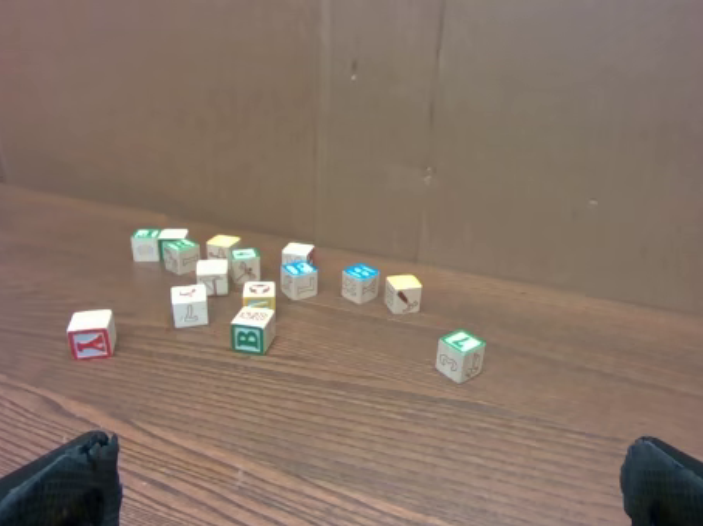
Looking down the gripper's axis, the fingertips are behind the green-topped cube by 28 cm.
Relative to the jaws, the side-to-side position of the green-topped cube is 6 cm right.
